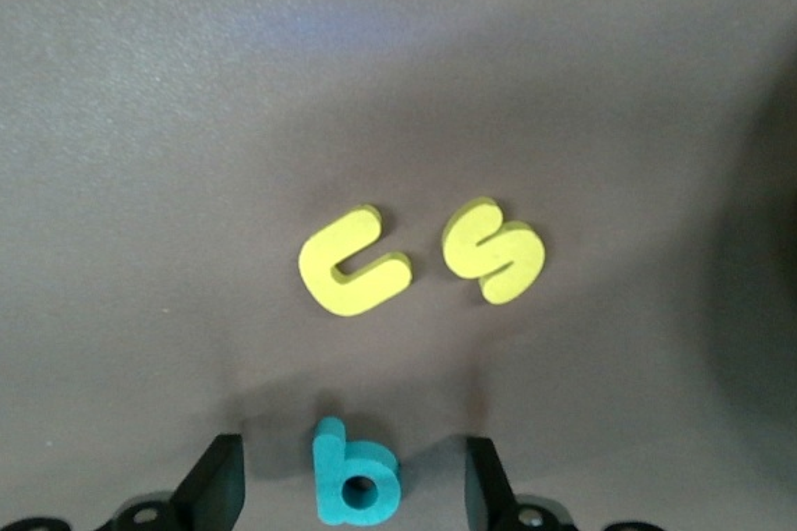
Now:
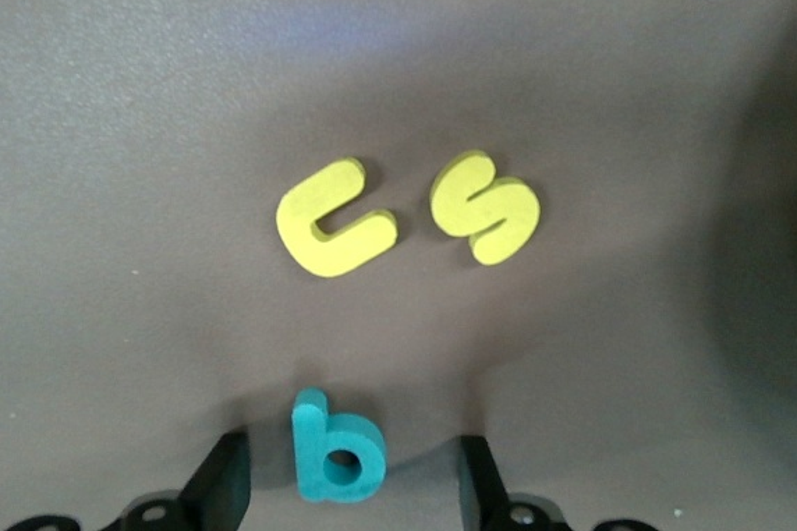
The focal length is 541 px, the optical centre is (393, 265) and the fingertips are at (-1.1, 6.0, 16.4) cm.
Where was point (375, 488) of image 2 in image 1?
[391, 511]
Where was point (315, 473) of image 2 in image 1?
[334, 497]
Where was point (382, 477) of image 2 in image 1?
[398, 501]
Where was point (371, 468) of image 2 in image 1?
[387, 494]
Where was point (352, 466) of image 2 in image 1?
[369, 492]
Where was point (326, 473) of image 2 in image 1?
[344, 497]
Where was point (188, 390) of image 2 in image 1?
[204, 406]
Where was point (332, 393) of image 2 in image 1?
[349, 419]
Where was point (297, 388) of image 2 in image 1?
[316, 414]
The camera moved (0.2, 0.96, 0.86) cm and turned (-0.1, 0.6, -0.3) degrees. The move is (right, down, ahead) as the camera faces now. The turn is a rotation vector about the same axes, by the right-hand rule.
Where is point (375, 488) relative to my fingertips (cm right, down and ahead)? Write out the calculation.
In image 1: (391, 511)
Lens distortion: small
Corrected for the turn = (391, 511) rotated by (0.1, -0.6, 0.3) degrees = (384, 510)
Shift in y = 510 - 488 = 22 px
Pixels from centre = 510 - 265 = 245 px
Depth = (focal length * move down - pixels from centre * move ahead) / shift = (541 * 0.96 - 245 * 0.86) / 22 = (519.36 - 210.7) / 22 = 308.66 / 22 = 14.0 cm
Right of the camera = (x - centre x) * depth / focal length = (375 - 393) * 14.0 / 541 = -0.5 cm
Down from the camera = (y - centre y) * depth / focal length = (488 - 265) * 14.0 / 541 = 5.8 cm
From the fingertips = (right, down, depth) - fingertips = (-0.5, 5.8, 14.0) - (-1.1, 6.0, 16.4) = (0.6, -0.2, -2.4) cm
Between the fingers? yes
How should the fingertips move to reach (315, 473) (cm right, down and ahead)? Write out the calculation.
In image 1: (334, 497)
Lens distortion: small
Corrected for the turn = (334, 497) rotated by (0.1, -0.6, 0.3) degrees = (327, 496)
Shift in y = 496 - 473 = 23 px
Pixels from centre = 496 - 265 = 231 px
Depth = (focal length * move down - pixels from centre * move ahead) / shift = (541 * 0.96 - 231 * 0.86) / 23 = (519.36 - 198.66) / 23 = 320.7 / 23 = 13.9 cm
Right of the camera = (x - centre x) * depth / focal length = (315 - 393) * 13.9 / 541 = -2.0 cm
Down from the camera = (y - centre y) * depth / focal length = (473 - 265) * 13.9 / 541 = 5.3 cm
From the fingertips = (right, down, depth) - fingertips = (-2.0, 5.3, 13.9) - (-1.1, 6.0, 16.4) = (-0.9, -0.7, -2.5) cm
Between the fingers? yes
